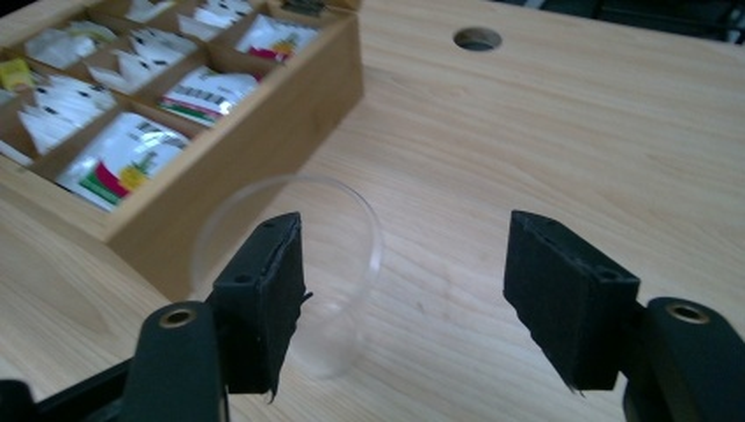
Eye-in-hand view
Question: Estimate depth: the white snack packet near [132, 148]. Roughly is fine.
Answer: Approximately 22 cm

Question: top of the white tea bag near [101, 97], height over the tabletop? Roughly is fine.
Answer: Approximately 8 cm

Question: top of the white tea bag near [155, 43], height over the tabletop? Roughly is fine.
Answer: Approximately 8 cm

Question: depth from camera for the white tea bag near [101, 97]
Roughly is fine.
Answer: Approximately 24 cm

